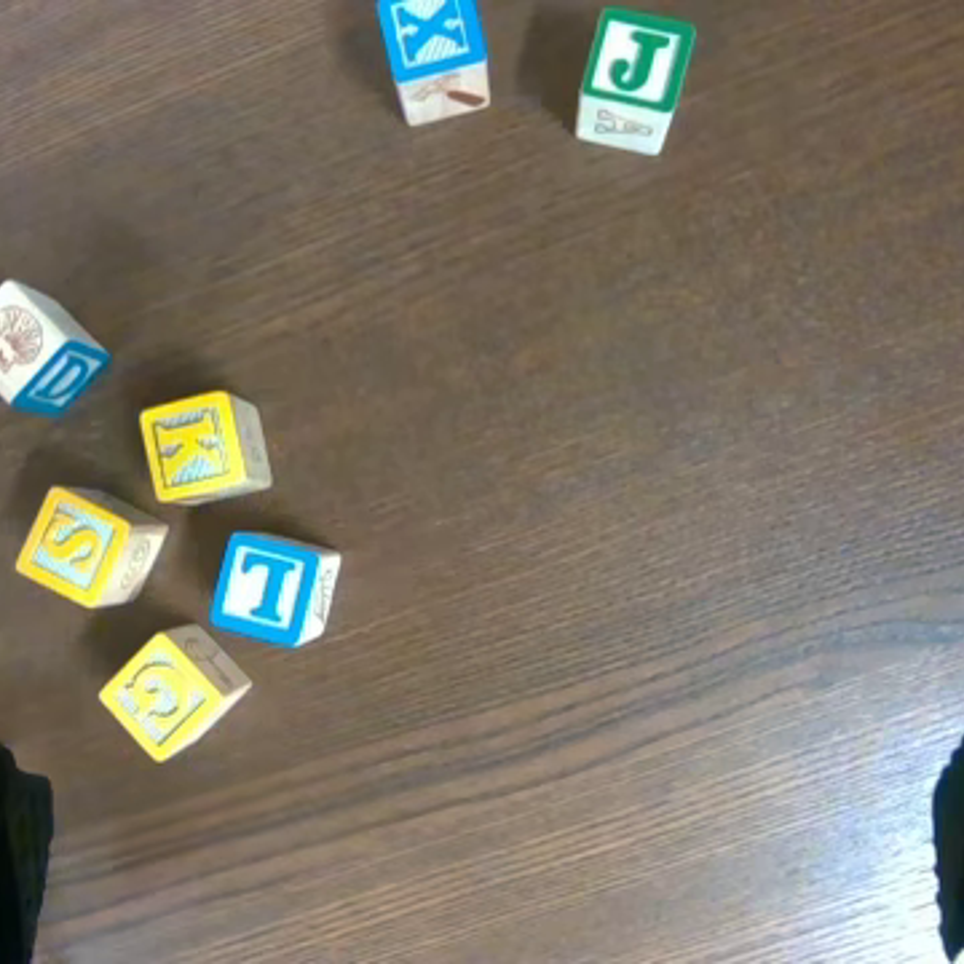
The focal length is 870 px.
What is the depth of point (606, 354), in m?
0.298
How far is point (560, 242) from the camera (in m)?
0.302
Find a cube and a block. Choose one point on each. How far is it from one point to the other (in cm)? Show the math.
Cube: pixel (178, 684), depth ≈ 27.3 cm
Block: pixel (22, 344), depth ≈ 28.5 cm
Difference in the image plane ≈ 12.2 cm
Depth difference = 28.5 - 27.3 = 1.2 cm
Straight-line distance = √(difference in the image plane² + depth difference²) = √(12.2² + 1.2²) = 12.3 cm
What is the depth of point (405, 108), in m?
0.299
